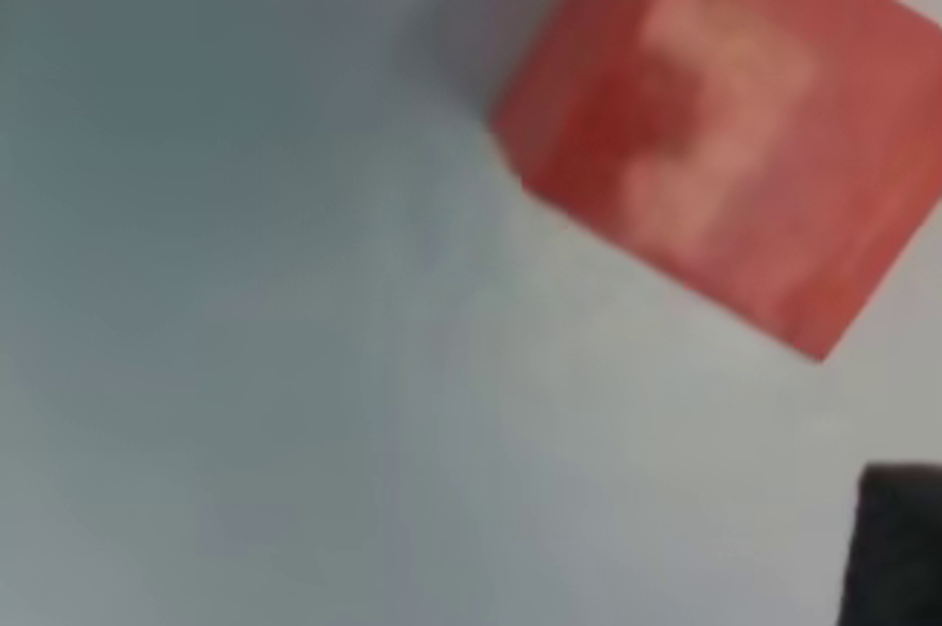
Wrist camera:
finger-to-red block @ (740, 114) gap:
4 inches.
